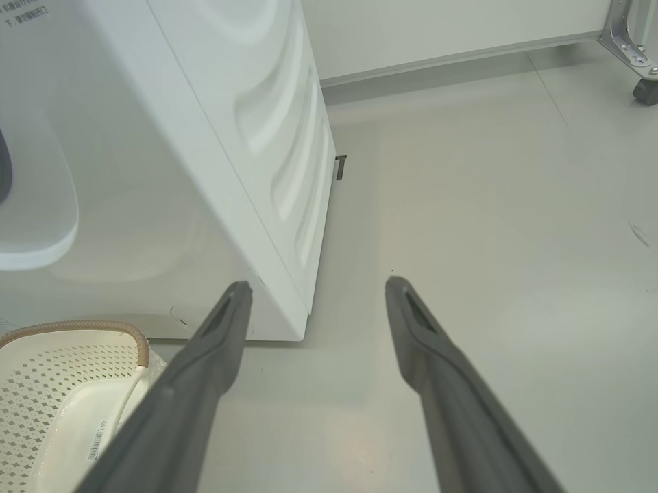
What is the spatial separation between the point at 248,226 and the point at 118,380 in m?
0.337

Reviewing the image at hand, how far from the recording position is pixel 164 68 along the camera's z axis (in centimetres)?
20.6

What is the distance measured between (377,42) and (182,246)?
597 mm

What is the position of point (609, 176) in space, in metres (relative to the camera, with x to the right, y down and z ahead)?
(0.439, -0.110, 0.524)

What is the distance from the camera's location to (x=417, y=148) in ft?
2.190

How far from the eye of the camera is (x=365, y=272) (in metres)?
0.518

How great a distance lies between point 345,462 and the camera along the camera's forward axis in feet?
1.216

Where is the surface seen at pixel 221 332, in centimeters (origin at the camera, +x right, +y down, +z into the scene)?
(-2.6, 2.1, 8.1)

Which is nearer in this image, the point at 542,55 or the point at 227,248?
the point at 227,248

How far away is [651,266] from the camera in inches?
16.76

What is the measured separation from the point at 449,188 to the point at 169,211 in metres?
0.471

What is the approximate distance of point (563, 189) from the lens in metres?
0.530

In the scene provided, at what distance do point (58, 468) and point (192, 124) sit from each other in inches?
19.23

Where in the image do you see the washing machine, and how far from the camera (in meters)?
[190,137], 0.229 meters

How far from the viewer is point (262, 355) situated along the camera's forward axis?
471 mm

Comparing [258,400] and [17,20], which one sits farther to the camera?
[258,400]

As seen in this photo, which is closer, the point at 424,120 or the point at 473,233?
the point at 473,233

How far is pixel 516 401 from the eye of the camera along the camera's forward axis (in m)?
0.371
